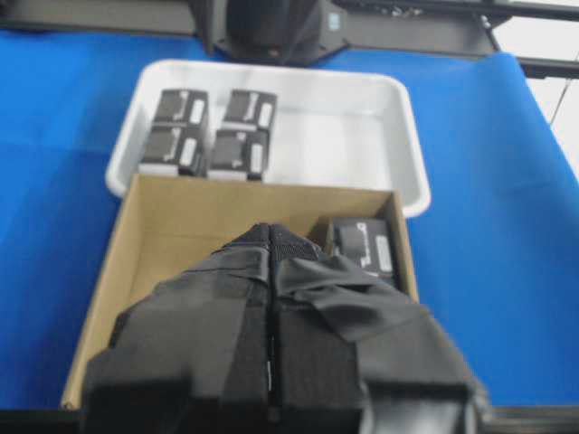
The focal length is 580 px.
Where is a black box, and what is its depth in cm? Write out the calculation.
Pixel: (250, 112)
Edge pixels: (227, 105), (273, 117)
Span in pixels = √((273 - 227)² + (117 - 105)²) = 48 px
True span ≈ 4.8 cm
Depth = focal length × true span / span in pixels = 580 × 4.8 / 48 = 58.0 cm
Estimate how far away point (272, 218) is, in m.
0.506
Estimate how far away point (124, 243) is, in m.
0.443
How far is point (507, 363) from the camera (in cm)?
44.4
